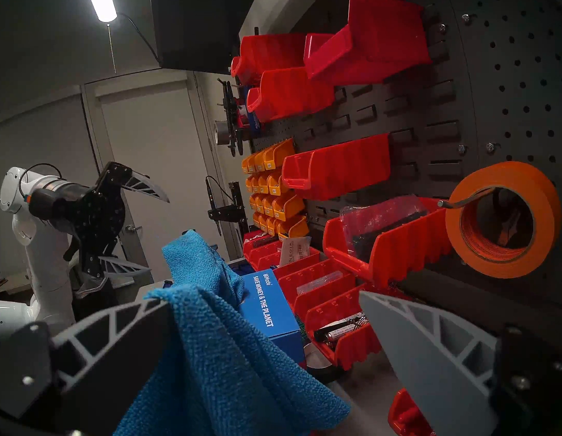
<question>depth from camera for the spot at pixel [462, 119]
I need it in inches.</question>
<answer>I'd say 11 in.</answer>
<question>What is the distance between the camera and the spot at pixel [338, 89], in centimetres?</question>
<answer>Looks like 48 cm.</answer>
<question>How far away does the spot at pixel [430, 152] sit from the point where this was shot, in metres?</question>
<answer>Close to 0.34 m.</answer>
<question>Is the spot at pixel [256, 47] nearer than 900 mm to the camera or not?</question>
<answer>Yes</answer>
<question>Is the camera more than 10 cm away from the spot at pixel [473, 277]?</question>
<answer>Yes</answer>
